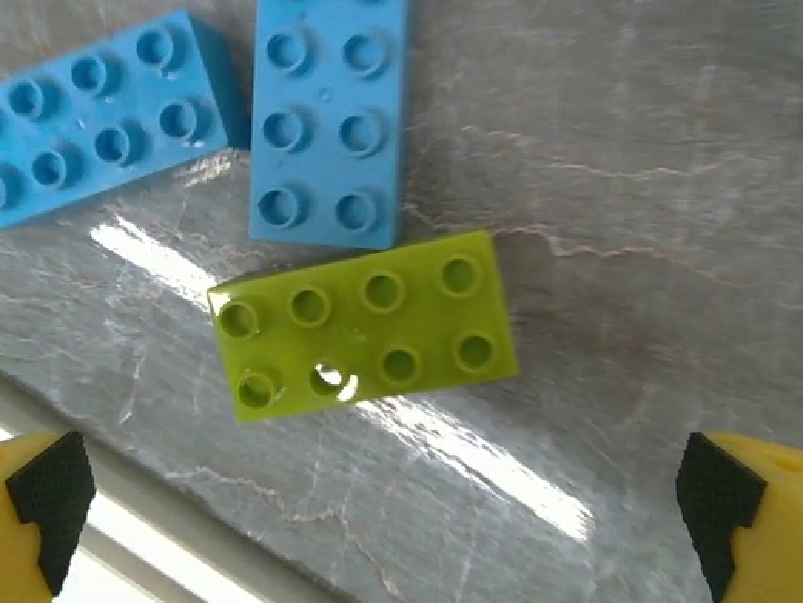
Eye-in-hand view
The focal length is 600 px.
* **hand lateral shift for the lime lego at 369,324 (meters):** 0.003 left
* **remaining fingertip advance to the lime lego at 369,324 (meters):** 0.039
